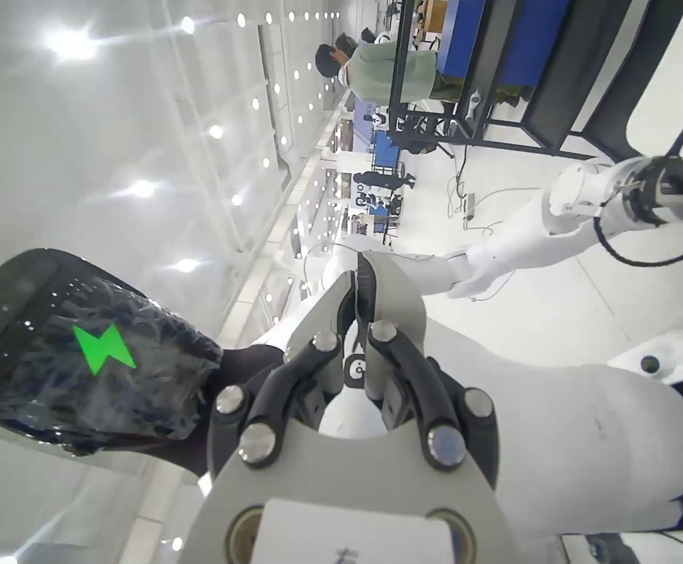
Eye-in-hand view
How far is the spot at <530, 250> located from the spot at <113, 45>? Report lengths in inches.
About 165.0 inches
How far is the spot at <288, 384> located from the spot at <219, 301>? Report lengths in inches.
About 195.5 inches
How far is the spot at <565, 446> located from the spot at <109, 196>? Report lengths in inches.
About 154.9 inches
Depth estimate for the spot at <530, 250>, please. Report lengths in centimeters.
About 40.5 centimeters
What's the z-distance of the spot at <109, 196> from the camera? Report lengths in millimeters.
About 2683 millimeters
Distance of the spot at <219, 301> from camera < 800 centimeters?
Yes
